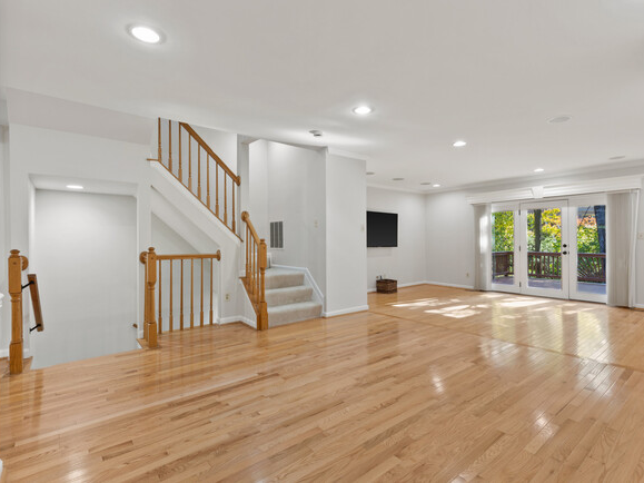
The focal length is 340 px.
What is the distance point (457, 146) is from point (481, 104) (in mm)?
1526

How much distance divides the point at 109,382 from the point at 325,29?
317 cm

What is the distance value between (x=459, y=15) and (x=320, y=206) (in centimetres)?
337

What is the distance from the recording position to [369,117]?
374cm

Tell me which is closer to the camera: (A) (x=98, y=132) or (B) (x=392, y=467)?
(B) (x=392, y=467)

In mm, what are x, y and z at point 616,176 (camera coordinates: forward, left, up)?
(5882, -5211, 1150)

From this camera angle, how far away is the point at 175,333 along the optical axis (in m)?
4.34

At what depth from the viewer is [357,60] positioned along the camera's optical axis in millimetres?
2558

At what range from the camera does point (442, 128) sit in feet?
13.4

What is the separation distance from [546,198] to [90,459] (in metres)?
7.80

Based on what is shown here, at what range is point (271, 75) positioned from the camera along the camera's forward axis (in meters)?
2.79

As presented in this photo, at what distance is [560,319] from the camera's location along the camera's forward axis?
4.93 meters

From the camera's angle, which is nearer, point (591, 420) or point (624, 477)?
point (624, 477)

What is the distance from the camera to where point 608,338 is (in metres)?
3.98

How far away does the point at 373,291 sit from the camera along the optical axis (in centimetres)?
783

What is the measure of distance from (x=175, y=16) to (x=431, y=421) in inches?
117

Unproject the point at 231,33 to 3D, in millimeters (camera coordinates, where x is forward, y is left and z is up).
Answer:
(2226, 587, 1357)

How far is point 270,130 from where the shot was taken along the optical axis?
13.9 feet

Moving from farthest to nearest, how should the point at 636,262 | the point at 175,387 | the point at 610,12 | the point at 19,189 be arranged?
the point at 636,262 > the point at 19,189 > the point at 175,387 > the point at 610,12

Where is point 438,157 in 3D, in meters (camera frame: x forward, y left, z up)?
(5.46, -1.90, 1.36)

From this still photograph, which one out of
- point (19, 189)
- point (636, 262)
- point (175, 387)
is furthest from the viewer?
point (636, 262)

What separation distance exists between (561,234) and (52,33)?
7.89m

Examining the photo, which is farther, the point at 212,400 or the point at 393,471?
the point at 212,400
